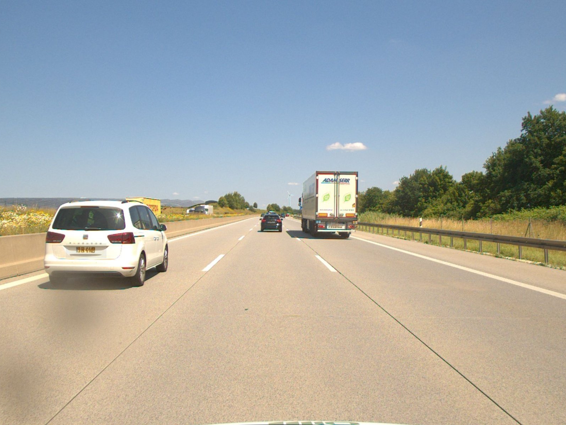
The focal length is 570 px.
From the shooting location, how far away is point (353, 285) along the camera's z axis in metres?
12.0

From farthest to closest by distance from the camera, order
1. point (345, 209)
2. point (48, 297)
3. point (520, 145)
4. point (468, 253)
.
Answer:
point (520, 145)
point (345, 209)
point (468, 253)
point (48, 297)

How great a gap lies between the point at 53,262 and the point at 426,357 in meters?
5.50

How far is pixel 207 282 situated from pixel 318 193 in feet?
73.2

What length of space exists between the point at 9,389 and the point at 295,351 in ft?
9.38

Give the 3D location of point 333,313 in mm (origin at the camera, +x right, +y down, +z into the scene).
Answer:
(779, 1479, 8749)

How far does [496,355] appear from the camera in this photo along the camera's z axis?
618 centimetres

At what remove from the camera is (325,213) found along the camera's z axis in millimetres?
34354

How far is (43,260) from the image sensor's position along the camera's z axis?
8.54 metres

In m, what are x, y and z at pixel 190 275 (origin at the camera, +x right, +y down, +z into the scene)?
(-2.24, 1.45, 13.82)

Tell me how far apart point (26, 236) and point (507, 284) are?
9792 millimetres

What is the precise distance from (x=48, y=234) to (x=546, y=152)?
66.1 m

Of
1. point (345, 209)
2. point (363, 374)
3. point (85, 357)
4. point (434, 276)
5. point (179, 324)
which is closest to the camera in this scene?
point (363, 374)

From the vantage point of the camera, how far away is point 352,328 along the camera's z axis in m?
7.62

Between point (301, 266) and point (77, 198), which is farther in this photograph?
point (301, 266)

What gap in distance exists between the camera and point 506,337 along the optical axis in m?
7.16

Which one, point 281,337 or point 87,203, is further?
point 87,203

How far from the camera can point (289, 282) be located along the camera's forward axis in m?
12.5

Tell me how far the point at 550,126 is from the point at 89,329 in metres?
71.0

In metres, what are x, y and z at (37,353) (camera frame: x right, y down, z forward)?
(-2.59, 1.42, 6.05)

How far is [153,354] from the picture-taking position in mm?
6122

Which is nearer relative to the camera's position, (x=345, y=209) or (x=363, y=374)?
(x=363, y=374)

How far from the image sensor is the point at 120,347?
6410 millimetres
